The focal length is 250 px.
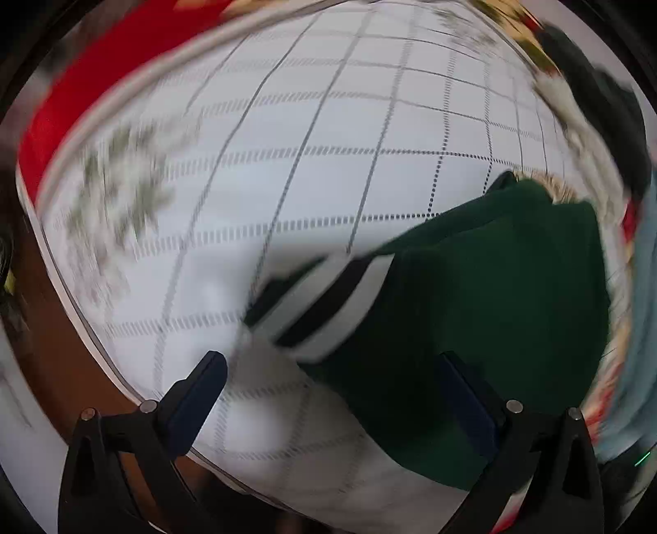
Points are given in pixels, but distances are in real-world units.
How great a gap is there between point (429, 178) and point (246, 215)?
0.14 meters

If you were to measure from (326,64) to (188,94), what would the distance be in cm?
12.3

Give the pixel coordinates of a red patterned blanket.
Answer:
(82, 107)

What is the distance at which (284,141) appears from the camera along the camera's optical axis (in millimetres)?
159

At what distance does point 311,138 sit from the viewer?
0.16 metres

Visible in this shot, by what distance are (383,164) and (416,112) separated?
0.07 meters

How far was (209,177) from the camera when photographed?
0.499ft

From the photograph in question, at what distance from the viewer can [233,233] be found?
0.16 meters

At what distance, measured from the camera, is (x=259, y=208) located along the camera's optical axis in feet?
0.52

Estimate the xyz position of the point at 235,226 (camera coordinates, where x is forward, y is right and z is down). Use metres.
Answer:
(0.156, -0.060, -0.034)

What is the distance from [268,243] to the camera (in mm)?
160

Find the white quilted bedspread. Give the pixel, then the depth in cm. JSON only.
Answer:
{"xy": [329, 164], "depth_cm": 16.3}

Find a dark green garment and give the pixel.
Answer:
(501,304)

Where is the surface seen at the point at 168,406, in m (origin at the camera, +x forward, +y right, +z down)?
(0.063, -0.053, 0.043)

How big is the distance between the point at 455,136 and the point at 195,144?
0.22 metres

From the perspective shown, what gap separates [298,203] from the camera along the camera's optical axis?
0.16 m

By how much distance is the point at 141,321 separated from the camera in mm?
149
